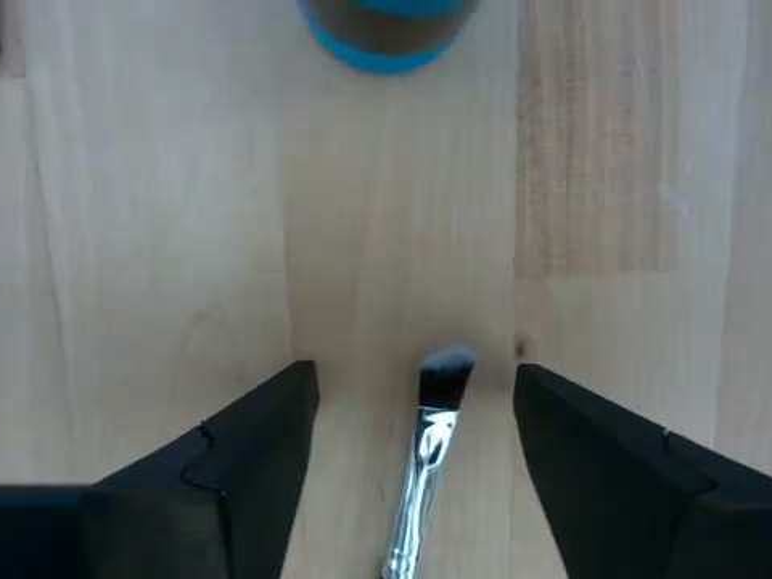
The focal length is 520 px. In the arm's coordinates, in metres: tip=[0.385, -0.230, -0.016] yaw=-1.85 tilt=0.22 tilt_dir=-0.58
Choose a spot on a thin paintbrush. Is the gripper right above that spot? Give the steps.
Thin paintbrush: at (439, 394)
Spot straight below the gripper: (413, 385)
Offset right in the picture ≈ 0.002 m
Offset up in the picture ≈ 0.003 m
Picture right, in the arm's axes = (cos(yaw), sin(yaw)) = (cos(-1.85), sin(-1.85)) = (-0.276, -0.961)
Picture up, in the arm's axes = (-sin(yaw), cos(yaw)) = (0.961, -0.276)
Move = offset right * picture right + offset up * picture up = 0.002 * (-0.276, -0.961) + 0.003 * (0.961, -0.276) = (0.002, -0.003) m
Target = tip + move = (0.385, -0.230) + (0.002, -0.003) = (0.387, -0.233) m
Length of the move = sqrt(0.002^2 + (-0.003)^2) = 0.004 m
Lined up (within 0.02 m)? 0.004 < 0.02, so yes
